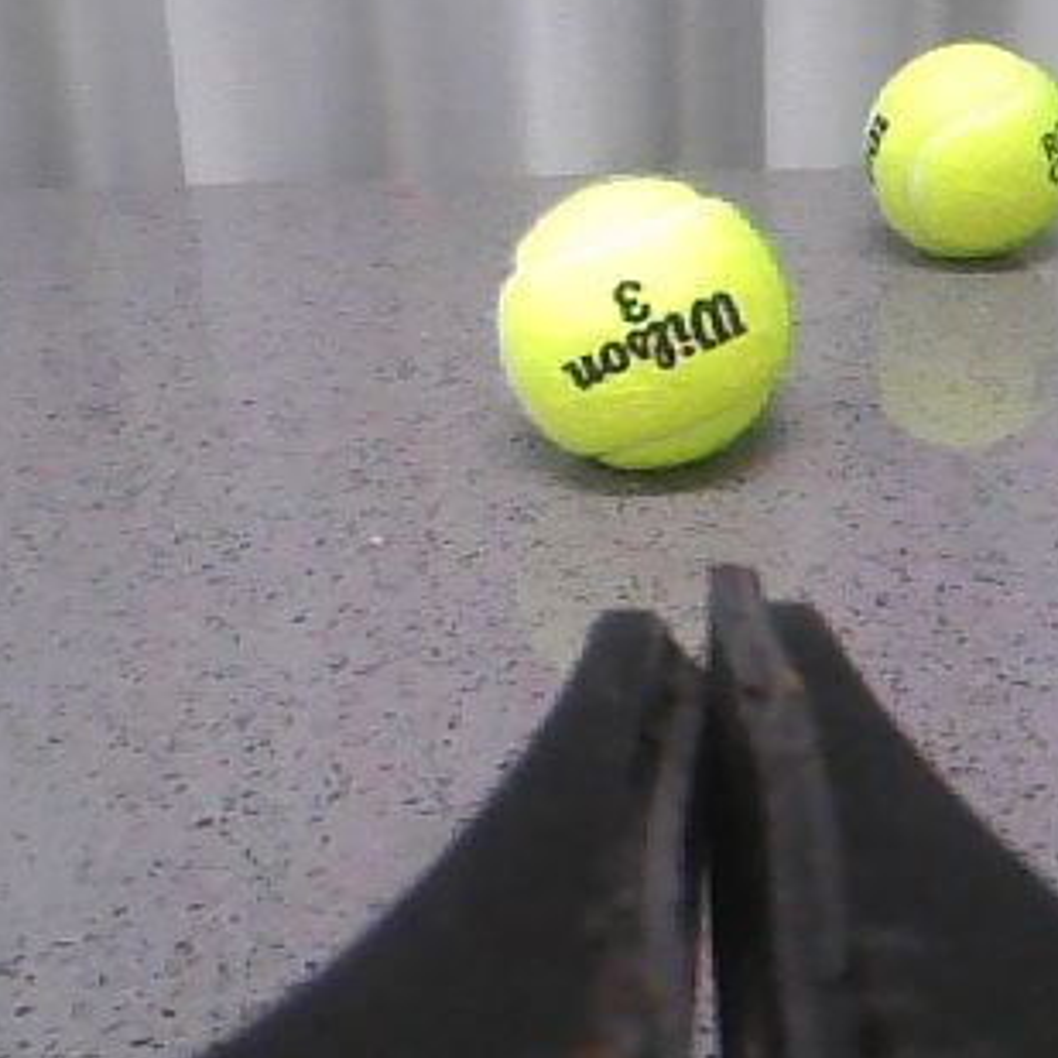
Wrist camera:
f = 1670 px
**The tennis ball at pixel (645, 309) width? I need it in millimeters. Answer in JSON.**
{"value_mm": 66}

